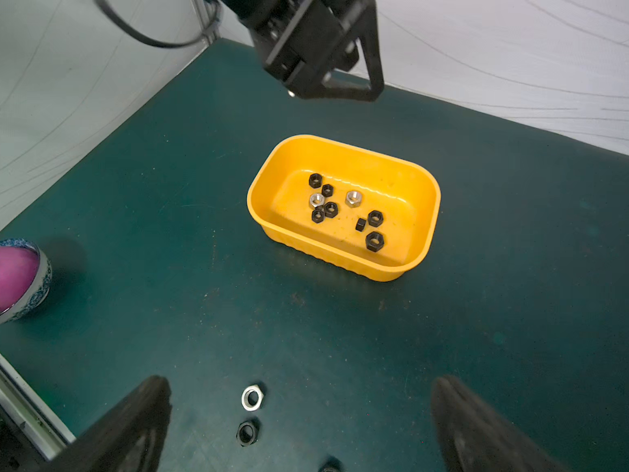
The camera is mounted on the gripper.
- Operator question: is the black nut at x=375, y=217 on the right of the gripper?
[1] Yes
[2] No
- [1] Yes
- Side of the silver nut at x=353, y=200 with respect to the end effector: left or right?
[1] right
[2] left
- [1] right
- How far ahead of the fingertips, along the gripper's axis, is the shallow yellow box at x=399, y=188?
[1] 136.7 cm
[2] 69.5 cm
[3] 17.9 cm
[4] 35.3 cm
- [4] 35.3 cm
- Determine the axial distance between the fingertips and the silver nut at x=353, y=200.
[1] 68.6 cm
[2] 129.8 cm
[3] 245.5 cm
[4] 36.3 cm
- [4] 36.3 cm
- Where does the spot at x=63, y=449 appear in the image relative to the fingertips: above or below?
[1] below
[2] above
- [1] below
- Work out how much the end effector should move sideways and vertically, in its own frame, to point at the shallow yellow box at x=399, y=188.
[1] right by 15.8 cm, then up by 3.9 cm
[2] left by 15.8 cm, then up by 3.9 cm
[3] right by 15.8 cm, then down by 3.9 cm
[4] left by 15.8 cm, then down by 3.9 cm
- [3] right by 15.8 cm, then down by 3.9 cm
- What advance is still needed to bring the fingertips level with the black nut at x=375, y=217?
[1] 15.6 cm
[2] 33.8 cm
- [2] 33.8 cm
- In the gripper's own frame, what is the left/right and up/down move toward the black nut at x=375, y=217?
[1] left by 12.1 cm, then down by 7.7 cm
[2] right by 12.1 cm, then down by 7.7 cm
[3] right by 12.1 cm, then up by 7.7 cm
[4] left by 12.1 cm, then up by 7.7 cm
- [2] right by 12.1 cm, then down by 7.7 cm
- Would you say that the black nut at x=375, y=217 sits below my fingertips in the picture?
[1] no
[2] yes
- [1] no
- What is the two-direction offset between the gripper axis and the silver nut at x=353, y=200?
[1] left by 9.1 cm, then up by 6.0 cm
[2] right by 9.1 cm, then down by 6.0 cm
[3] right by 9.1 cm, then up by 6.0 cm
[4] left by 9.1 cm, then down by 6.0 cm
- [2] right by 9.1 cm, then down by 6.0 cm
